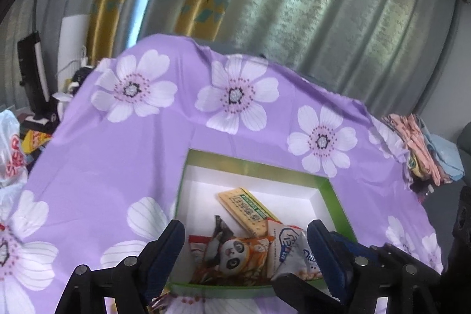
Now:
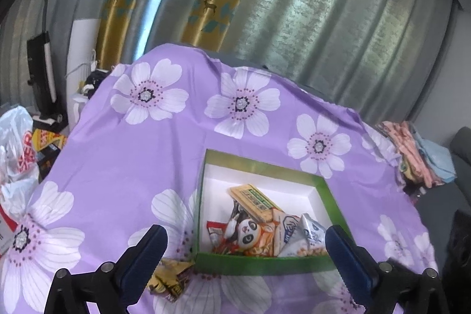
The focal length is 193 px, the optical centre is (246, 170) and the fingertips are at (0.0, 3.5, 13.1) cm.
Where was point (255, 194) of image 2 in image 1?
[247, 200]
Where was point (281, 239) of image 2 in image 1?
[277, 258]
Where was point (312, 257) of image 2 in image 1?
[313, 281]
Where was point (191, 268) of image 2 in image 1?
[167, 295]
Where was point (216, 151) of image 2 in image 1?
[201, 151]
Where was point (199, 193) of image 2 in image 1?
[175, 205]
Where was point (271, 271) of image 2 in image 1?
[264, 294]
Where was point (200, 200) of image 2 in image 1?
[176, 214]
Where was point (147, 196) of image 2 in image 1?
[124, 206]
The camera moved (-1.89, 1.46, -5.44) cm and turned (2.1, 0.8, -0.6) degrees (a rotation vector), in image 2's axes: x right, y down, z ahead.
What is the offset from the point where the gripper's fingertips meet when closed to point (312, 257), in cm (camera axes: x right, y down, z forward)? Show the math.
Match in image 1: (313, 281)
Lens distortion: too large to triangulate
Depth by eye ~ 23.4 cm
Right of the camera ~ 9.0 cm
Down from the camera ~ 12.0 cm
Offset = (right, down, depth) - fingertips = (9.0, 12.0, 23.4) - (0.0, 3.5, 13.1) = (9.0, 8.5, 10.3) cm
If I closed now, would that point be between the fingertips? no
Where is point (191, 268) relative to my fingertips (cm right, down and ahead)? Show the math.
Match in image 1: (167, 295)
Lens distortion: too large to triangulate
Depth by eye ~ 19.8 cm
Right of the camera ~ -6.5 cm
Down from the camera ~ 11.5 cm
Offset = (right, down, depth) - fingertips = (-6.5, 11.5, 19.8) - (0.0, 3.5, 13.1) = (-6.5, 8.0, 6.7) cm
If I closed now, would that point be between the fingertips? no
